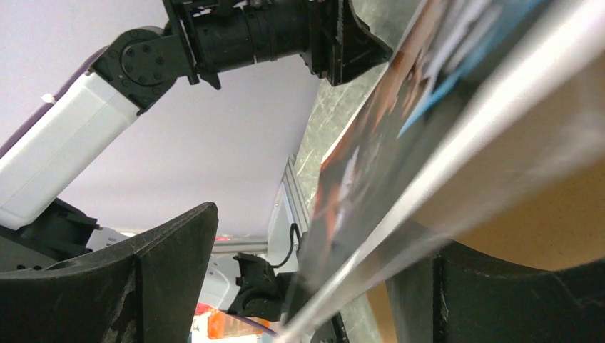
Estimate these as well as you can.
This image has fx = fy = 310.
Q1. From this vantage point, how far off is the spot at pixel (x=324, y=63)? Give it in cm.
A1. 33 cm

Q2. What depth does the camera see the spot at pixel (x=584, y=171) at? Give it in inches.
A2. 7 in

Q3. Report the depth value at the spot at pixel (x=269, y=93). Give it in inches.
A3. 23 in

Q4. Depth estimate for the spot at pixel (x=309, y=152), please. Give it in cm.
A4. 60 cm

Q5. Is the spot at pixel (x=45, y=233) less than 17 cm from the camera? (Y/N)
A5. N

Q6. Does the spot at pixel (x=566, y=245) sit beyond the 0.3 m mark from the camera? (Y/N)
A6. N

